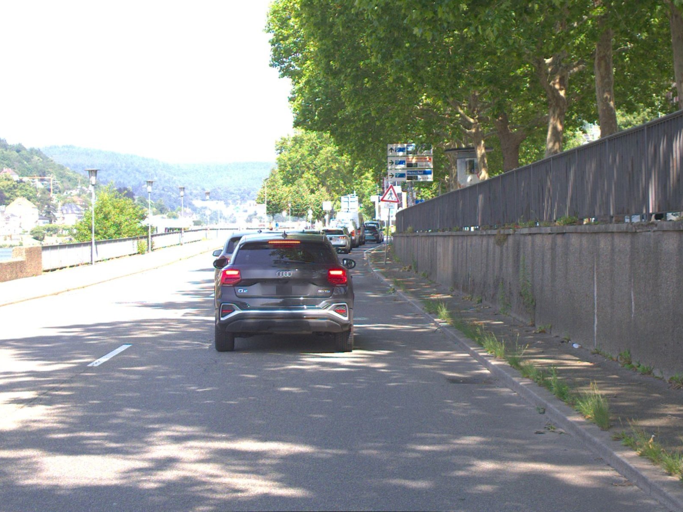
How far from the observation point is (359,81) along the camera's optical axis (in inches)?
2437

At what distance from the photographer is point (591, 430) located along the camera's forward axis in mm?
10697

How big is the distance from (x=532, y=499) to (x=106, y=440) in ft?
12.1

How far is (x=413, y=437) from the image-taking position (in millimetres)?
11101

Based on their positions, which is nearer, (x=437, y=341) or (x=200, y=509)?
(x=200, y=509)

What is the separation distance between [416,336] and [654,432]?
36.6 feet

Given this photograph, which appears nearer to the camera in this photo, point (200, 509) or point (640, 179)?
point (200, 509)

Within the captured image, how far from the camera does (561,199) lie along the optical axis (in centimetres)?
2112

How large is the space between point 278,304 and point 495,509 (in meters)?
9.98

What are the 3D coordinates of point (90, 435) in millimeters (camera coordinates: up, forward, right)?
(-1356, 11099, -1906)

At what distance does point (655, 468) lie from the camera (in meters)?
8.81

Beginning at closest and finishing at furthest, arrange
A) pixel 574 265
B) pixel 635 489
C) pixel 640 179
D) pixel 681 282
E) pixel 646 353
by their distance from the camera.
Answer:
pixel 635 489, pixel 681 282, pixel 646 353, pixel 640 179, pixel 574 265

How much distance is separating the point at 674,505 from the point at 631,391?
4948mm

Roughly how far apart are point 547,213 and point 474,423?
11.1 m

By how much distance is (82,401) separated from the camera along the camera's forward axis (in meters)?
13.2

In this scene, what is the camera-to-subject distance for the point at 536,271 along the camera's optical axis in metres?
22.3

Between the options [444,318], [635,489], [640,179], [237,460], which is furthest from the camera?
[444,318]

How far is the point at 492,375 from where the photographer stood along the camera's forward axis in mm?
16041

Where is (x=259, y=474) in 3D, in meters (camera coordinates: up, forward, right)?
(-1.38, 9.29, -0.52)

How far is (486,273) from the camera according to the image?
2999 cm

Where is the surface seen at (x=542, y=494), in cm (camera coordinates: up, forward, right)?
(-141, 870, 120)

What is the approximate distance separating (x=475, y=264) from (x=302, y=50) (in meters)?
32.9

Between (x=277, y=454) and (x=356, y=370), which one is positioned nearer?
(x=277, y=454)
